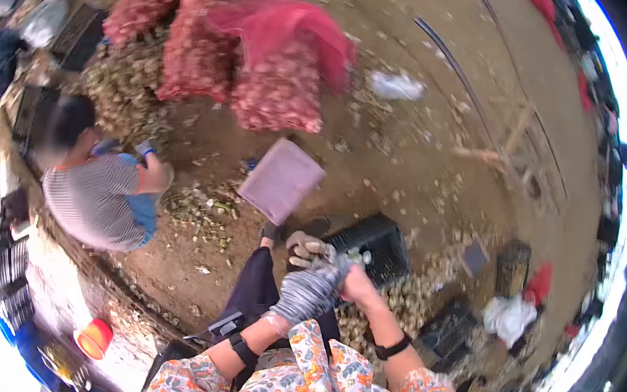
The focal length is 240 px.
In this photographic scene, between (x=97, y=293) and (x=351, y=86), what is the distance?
2046 mm

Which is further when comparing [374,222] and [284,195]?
[374,222]

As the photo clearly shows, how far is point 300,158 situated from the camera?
97.6cm

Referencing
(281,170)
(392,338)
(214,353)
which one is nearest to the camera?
(214,353)

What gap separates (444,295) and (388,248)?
0.778m

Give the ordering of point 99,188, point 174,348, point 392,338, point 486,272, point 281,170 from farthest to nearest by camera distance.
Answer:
point 486,272, point 174,348, point 281,170, point 99,188, point 392,338

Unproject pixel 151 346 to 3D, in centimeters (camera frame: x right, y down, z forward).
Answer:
(-112.4, 105.4, 114.1)

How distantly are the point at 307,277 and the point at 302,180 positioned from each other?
0.628 m

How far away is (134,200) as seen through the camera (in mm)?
760

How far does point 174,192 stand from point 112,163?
532 millimetres

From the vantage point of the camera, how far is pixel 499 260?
1508 mm

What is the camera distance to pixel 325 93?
109.9 centimetres

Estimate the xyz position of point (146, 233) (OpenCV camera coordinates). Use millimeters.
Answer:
(-749, 160, 875)

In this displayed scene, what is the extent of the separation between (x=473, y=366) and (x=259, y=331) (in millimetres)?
3105

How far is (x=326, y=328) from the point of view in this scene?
19.98 inches

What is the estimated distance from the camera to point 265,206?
0.967 m

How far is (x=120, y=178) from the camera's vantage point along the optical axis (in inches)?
24.05

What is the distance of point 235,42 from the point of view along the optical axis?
88.2cm

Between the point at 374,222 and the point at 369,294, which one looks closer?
the point at 369,294

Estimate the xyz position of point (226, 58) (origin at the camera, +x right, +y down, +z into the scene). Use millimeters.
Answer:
(-358, -602, 859)

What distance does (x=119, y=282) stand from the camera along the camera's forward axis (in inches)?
42.25

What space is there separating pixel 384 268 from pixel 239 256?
2.651ft

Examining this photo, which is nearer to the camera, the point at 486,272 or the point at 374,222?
the point at 374,222
